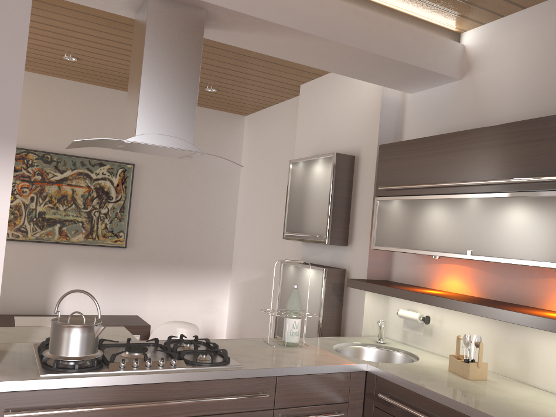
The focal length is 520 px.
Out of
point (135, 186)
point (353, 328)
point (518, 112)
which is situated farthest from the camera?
point (135, 186)

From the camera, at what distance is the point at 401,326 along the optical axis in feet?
10.2

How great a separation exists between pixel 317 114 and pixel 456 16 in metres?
1.39

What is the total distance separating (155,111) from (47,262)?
3.00 metres

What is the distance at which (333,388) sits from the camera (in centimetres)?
240

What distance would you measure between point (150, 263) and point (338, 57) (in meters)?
3.08

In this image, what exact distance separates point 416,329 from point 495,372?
51 cm

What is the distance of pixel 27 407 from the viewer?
5.89 ft

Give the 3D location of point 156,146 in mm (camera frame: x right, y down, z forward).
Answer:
(-505, -256, 2167)

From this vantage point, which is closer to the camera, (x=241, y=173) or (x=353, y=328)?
(x=353, y=328)

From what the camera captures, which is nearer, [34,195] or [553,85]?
[553,85]

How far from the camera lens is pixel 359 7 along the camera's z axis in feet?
8.42

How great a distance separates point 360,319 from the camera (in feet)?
10.6

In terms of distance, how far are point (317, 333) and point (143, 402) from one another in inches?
62.2

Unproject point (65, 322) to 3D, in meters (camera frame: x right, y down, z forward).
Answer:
(-0.81, 0.44, 1.98)

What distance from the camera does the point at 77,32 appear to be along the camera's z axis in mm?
3462

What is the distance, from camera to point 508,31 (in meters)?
2.65

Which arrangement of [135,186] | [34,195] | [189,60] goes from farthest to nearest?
[135,186], [34,195], [189,60]

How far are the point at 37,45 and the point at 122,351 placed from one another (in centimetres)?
268

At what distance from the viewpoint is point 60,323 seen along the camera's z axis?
1958 mm

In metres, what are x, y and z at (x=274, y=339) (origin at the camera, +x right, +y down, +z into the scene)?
(-0.02, 0.73, 2.88)

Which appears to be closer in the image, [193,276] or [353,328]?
[353,328]

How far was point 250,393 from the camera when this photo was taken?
2197 millimetres
